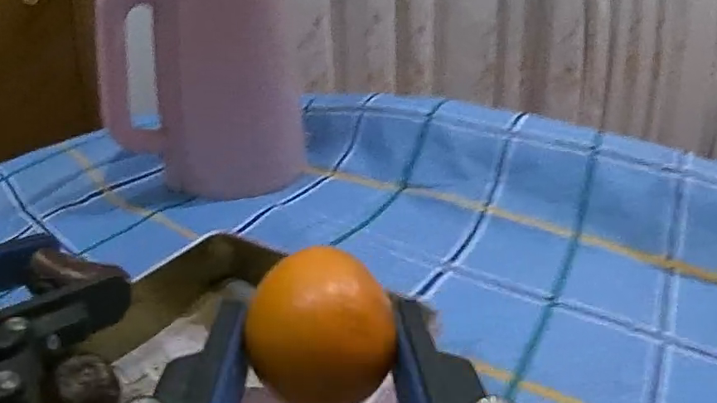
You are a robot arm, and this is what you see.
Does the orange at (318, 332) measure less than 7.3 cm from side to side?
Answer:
Yes.
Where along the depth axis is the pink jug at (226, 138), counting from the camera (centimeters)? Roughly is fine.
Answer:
43 cm.
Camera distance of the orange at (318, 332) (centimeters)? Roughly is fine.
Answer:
10 cm.
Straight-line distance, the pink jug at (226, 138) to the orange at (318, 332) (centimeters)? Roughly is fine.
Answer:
35 cm.
